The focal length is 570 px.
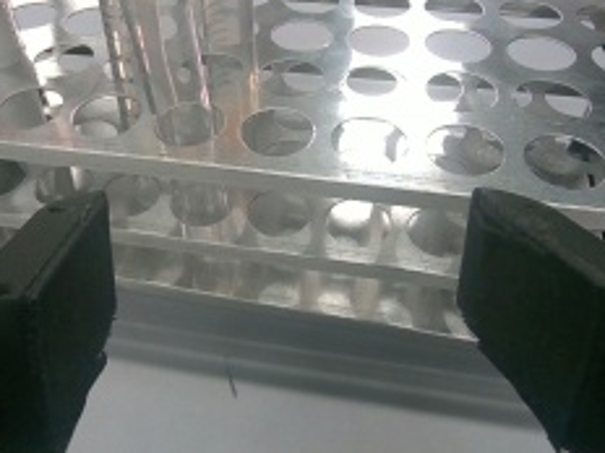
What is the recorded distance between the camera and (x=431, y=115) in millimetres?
150

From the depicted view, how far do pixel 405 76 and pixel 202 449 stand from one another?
0.399 feet

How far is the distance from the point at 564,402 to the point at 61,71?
0.493 feet

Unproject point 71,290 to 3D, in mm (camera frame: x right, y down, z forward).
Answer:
(-34, 9, 80)

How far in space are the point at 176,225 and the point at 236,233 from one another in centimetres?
1.8

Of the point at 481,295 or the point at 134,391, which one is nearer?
the point at 481,295

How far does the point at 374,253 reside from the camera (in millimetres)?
152

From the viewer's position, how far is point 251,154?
5.46 inches

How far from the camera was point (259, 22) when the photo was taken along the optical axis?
18.1cm

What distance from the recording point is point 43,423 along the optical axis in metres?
0.070

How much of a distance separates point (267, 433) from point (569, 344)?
4.31 inches

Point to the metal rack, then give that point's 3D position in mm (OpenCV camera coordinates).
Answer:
(374, 183), at (16, -10, 135)

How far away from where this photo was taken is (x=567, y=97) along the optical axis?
164mm

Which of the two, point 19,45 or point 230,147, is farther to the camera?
point 19,45

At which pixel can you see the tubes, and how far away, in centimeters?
(160, 40), 14.6 centimeters

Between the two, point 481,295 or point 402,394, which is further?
point 402,394

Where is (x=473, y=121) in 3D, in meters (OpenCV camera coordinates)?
(0.043, -0.027, 0.149)

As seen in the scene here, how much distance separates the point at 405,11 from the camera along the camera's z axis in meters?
0.195

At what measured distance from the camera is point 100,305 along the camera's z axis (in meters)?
0.092
